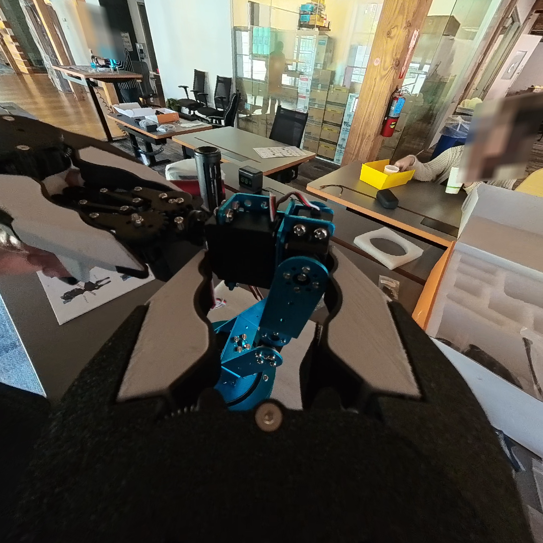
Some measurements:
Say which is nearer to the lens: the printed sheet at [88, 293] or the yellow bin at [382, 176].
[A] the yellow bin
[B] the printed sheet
B

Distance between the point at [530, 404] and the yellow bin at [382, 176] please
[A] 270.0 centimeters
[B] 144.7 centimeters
B

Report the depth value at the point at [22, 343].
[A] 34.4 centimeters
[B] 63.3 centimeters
A

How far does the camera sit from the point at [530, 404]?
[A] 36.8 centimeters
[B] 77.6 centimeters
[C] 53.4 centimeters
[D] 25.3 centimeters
D

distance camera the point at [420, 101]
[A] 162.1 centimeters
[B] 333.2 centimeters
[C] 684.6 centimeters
B

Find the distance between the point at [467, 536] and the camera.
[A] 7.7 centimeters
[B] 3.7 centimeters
B

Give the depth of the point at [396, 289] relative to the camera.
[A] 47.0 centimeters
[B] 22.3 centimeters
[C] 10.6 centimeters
A

